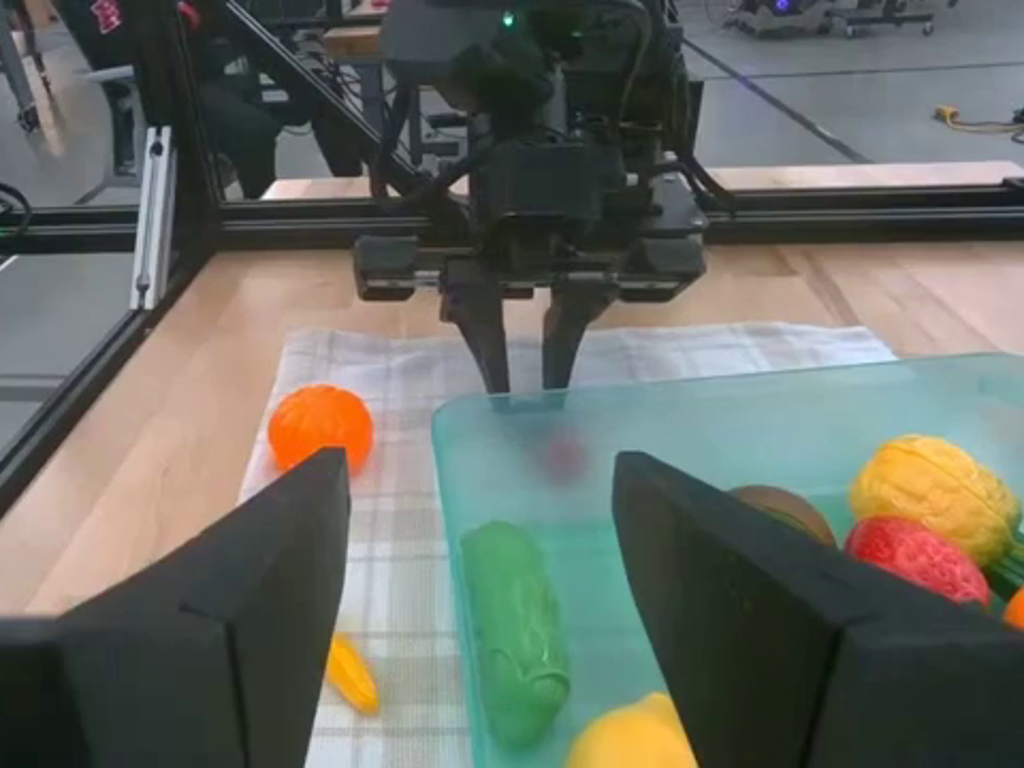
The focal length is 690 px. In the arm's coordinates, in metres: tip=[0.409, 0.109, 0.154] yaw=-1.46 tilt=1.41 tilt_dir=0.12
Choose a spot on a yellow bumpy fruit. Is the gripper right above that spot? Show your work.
Yellow bumpy fruit: pixel (933, 491)
Going straight down, the gripper lands: below the picture
Offset right in the picture ~ 0.182 m
Offset up in the picture ~ 0.121 m
Picture right, in the arm's axes = (cos(yaw), sin(yaw)) = (cos(-1.46), sin(-1.46)) = (0.111, -0.994)
Picture up, in the arm's axes = (-sin(yaw), cos(yaw)) = (0.994, 0.111)
Move = offset right * picture right + offset up * picture up = 0.182 * (0.111, -0.994) + 0.121 * (0.994, 0.111) = (0.140, -0.167) m
Goal = tip + move = (0.409, 0.109) + (0.140, -0.167) = (0.549, -0.058) m
Distance to move = sqrt(0.140**2 + (-0.167)**2) = 0.218 m
Lined up (within 0.02 m)? 0.218 >= 0.02, so no
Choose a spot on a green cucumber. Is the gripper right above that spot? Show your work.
Green cucumber: pixel (510, 626)
Going straight down, the gripper lands: below the picture
Offset right in the picture ~ 0.016 m
Offset up in the picture ~ 0.081 m
Picture right, in the arm's axes = (cos(yaw), sin(yaw)) = (cos(-1.46), sin(-1.46)) = (0.111, -0.994)
Picture up, in the arm's axes = (-sin(yaw), cos(yaw)) = (0.994, 0.111)
Move = offset right * picture right + offset up * picture up = 0.016 * (0.111, -0.994) + 0.081 * (0.994, 0.111) = (0.082, -0.007) m
Goal = tip + move = (0.409, 0.109) + (0.082, -0.007) = (0.491, 0.102) m
Distance to move = sqrt(0.082**2 + (-0.007)**2) = 0.082 m
Lined up (within 0.02 m)? 0.082 >= 0.02, so no
